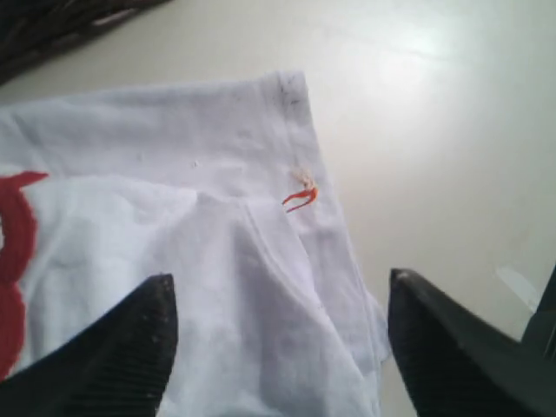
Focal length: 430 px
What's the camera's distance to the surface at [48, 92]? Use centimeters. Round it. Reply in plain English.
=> That's 25 centimetres.
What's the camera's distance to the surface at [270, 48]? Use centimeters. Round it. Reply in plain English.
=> That's 33 centimetres.
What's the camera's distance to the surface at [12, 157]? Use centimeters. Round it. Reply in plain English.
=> That's 23 centimetres.
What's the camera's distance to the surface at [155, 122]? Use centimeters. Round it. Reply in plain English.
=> That's 27 centimetres.
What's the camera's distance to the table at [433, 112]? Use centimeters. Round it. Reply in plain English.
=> That's 37 centimetres.
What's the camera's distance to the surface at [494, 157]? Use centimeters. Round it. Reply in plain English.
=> That's 38 centimetres.
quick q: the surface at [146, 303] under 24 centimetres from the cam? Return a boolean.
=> True
